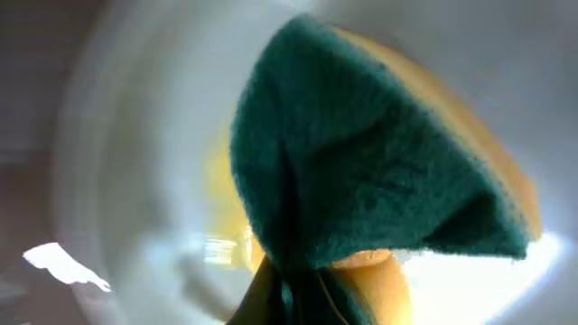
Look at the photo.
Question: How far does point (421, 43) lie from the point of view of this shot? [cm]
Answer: 10.1 cm.

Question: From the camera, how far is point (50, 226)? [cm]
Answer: 10.2 cm.

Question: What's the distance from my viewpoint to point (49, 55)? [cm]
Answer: 8.5 cm.

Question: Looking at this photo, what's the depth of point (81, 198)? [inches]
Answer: 3.9 in.

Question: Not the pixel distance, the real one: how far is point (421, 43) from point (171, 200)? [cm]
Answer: 10.5 cm.

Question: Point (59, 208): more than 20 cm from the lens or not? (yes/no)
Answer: No.

